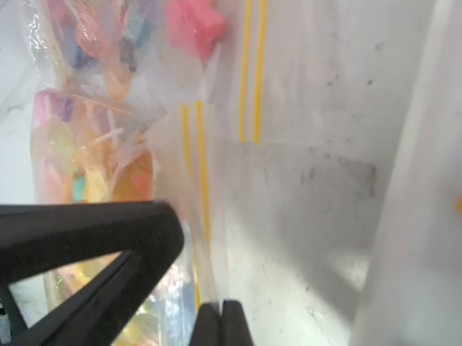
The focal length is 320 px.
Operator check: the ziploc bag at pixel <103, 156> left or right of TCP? From what I can see, left.
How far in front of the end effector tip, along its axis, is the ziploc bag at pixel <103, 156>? 3.2 inches along the approach axis.
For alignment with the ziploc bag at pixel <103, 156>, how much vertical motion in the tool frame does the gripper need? 0.2 inches up in the wrist view.
